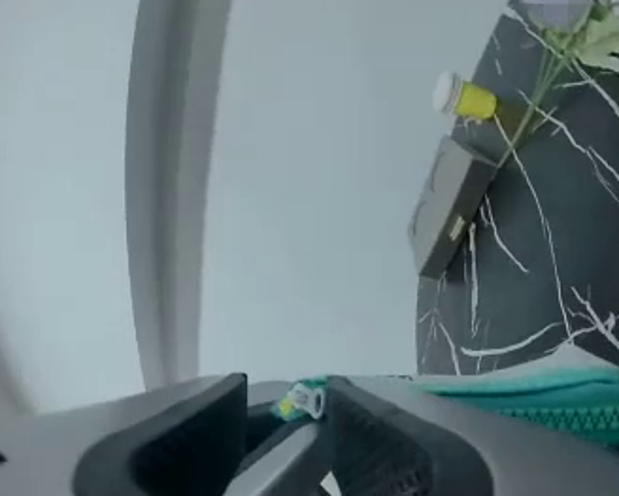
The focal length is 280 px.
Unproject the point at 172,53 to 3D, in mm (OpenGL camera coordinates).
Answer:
(-363, 526, -627)

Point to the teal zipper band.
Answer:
(591, 402)

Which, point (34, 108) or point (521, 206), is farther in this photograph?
point (34, 108)

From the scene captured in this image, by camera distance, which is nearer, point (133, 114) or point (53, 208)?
point (133, 114)

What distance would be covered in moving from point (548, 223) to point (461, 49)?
526mm

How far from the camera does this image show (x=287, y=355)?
933mm

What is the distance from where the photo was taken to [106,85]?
0.53 m

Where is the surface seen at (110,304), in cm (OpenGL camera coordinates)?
(-63.2, -18.6, -78.3)

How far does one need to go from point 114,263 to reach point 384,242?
2.495ft

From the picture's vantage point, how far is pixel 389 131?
0.65m

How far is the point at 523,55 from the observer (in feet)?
1.13

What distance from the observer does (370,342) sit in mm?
870

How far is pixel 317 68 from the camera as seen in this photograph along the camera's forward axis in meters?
0.61

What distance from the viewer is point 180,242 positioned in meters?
0.83

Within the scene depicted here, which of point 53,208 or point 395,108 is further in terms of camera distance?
point 53,208

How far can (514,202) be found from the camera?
1.157 ft

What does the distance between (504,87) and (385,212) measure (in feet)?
1.28

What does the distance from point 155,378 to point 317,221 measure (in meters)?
0.90
